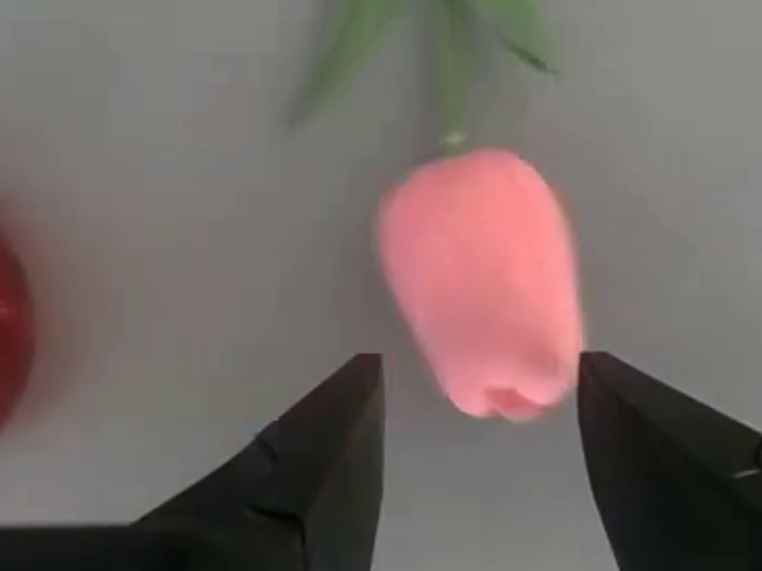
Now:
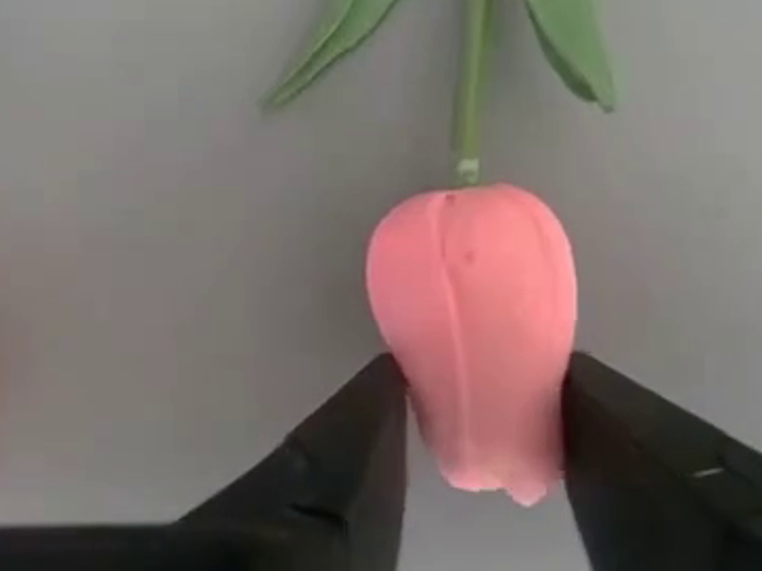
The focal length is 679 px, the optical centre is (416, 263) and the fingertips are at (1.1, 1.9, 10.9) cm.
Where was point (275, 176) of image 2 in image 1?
[301, 178]
